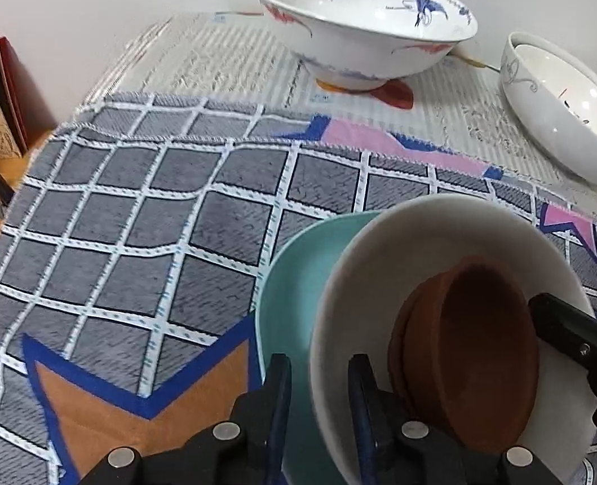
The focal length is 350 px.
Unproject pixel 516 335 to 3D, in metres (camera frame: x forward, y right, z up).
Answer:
(0.111, 0.084, -0.034)

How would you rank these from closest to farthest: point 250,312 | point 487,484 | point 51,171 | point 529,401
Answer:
point 487,484 → point 529,401 → point 250,312 → point 51,171

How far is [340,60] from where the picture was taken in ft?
0.680

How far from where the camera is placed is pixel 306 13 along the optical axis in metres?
0.172

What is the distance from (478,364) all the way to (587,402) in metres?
0.052

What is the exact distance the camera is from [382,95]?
0.862 ft

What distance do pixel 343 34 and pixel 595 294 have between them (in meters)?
0.254

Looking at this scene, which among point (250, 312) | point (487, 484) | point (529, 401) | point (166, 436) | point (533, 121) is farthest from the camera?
point (533, 121)

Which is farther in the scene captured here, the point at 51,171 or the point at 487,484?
the point at 51,171

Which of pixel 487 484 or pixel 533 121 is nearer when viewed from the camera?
pixel 487 484

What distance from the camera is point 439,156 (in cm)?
21.5

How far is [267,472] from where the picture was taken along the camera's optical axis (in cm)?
6.4

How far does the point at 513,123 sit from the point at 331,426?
1.056 ft

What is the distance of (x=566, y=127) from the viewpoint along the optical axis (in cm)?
19.8

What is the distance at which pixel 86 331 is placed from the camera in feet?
0.444

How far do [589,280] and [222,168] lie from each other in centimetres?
27.0

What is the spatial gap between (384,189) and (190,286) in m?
0.117

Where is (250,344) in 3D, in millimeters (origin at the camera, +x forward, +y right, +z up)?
(152, -22, -46)

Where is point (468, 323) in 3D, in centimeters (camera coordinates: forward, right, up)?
(11.7, 6.4, -3.0)

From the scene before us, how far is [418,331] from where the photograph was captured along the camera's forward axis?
0.091 meters

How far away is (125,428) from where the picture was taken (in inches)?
4.68

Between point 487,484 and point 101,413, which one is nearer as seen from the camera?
point 487,484

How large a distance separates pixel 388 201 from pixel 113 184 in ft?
0.540
